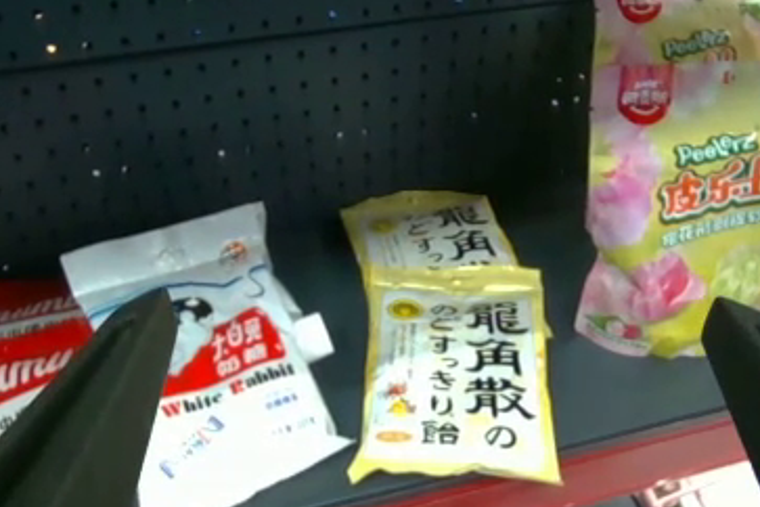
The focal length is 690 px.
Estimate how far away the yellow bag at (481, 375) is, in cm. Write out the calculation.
Actual size ≈ 12.2 cm
Edges: (367, 375), (545, 375)
Apparent size = 545 − 367 = 178 px
Depth = focal length × actual size ÷ apparent size = 690 × 12.2 ÷ 178 = 47.3 cm
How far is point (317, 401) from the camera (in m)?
0.456
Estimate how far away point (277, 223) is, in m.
0.610
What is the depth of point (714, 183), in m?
0.442
